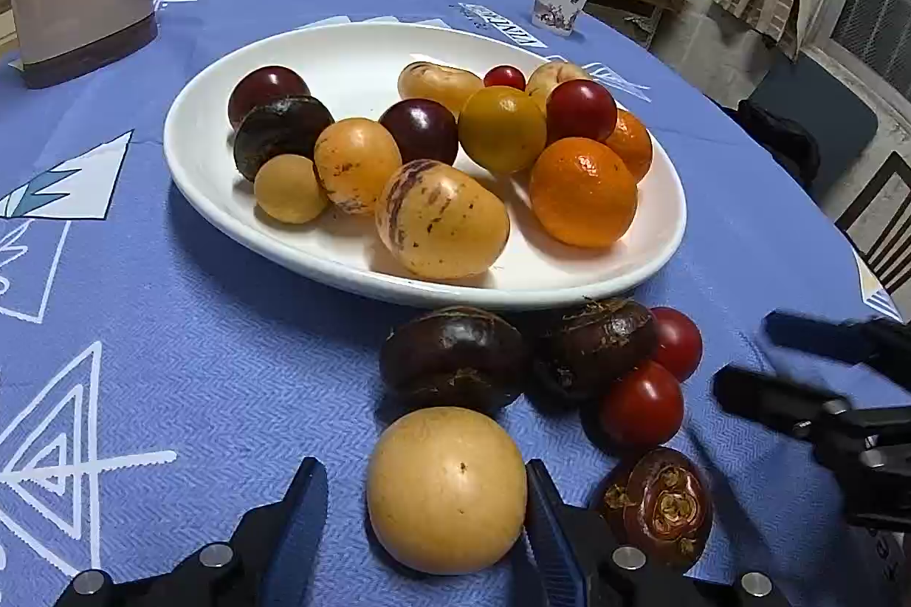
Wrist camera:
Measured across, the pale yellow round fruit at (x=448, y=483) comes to 39 millimeters.
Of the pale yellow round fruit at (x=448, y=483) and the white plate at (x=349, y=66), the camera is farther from the white plate.
